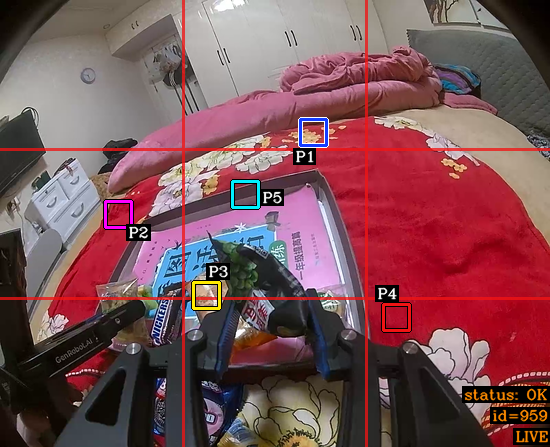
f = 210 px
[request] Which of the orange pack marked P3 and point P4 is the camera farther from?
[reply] The orange pack marked P3
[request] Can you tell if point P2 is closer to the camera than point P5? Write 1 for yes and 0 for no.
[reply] 0
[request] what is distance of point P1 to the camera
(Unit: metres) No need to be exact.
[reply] 0.43m
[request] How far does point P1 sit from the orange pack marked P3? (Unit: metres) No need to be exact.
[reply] 0.42m
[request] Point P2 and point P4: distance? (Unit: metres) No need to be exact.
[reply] 0.63m
